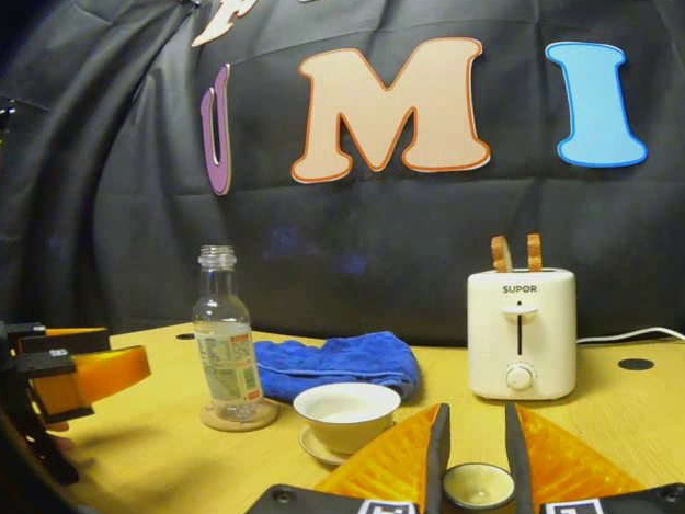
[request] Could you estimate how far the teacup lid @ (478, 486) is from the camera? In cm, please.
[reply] 8.8 centimeters
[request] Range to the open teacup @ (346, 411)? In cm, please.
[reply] 28.6 centimeters
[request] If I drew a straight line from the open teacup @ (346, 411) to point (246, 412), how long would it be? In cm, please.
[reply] 13.2 centimeters
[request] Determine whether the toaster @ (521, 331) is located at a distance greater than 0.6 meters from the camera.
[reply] no
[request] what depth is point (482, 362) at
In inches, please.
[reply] 14.2 inches
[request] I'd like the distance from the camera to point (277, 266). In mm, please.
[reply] 759 millimeters
